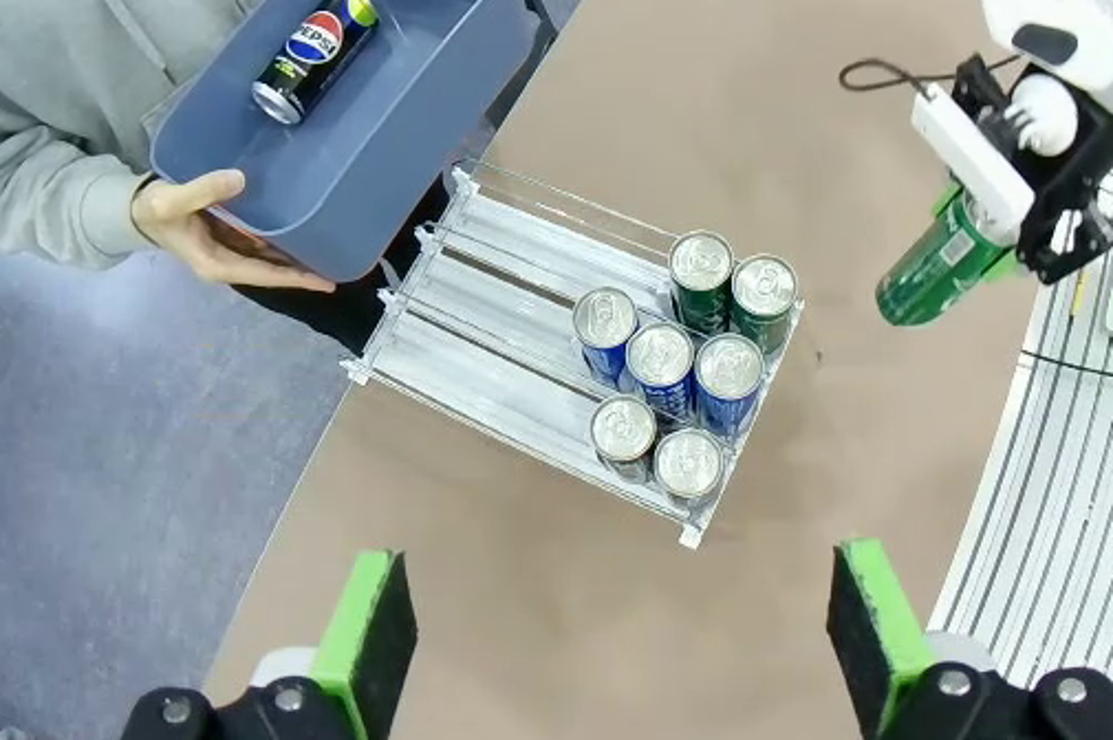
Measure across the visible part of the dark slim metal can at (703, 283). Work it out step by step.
True span ≈ 4.3 cm
Opposite edges: (673, 283), (728, 283)
Apparent span = 728 - 673 = 55 px
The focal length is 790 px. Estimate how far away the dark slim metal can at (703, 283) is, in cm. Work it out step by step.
Distance from the camera = focal length × true span / apparent span = 790 × 4.3 / 55 = 61.8 cm
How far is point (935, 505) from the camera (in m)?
0.670
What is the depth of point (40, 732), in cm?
145.2
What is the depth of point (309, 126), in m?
0.616
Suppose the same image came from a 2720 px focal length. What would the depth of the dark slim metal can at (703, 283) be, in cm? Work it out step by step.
Distance from the camera = focal length × true span / apparent span = 2720 × 4.3 / 55 = 212.7 cm
